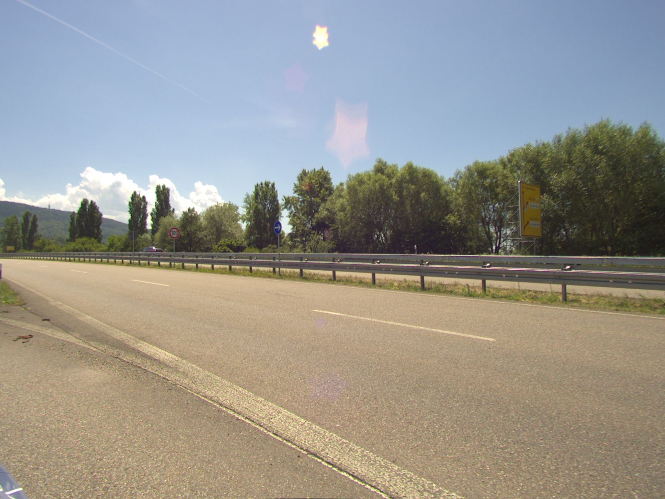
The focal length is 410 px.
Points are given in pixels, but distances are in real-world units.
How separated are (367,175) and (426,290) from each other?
2778 centimetres

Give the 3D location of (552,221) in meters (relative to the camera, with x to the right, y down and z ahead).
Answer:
(15.26, -1.94, 29.75)

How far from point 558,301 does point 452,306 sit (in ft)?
8.33

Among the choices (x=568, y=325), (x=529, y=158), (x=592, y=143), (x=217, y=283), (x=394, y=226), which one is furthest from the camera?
(x=394, y=226)

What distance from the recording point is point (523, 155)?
31223mm

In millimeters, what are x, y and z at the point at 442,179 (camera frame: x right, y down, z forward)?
(11046, -6919, 42593)

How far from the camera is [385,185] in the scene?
36.9 metres

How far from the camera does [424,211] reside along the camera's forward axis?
39550 millimetres

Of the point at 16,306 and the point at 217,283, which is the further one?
the point at 217,283

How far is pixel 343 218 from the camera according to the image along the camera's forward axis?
133 ft

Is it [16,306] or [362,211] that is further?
[362,211]

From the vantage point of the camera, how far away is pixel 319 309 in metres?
8.92

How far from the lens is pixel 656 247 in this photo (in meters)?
25.3

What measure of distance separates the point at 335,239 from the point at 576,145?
2322 cm

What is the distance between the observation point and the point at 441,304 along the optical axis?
31.3ft

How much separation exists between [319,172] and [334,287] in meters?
39.2

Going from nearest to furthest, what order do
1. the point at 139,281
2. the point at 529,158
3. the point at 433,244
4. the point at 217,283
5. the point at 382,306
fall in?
1. the point at 382,306
2. the point at 217,283
3. the point at 139,281
4. the point at 529,158
5. the point at 433,244

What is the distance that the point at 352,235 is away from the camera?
125 ft

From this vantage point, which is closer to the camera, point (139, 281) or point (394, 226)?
point (139, 281)

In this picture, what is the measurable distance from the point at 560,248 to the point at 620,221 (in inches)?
148

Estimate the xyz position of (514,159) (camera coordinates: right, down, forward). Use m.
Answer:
(13.97, -6.79, 32.83)

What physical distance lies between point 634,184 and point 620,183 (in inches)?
92.7

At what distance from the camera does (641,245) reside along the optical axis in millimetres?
25301
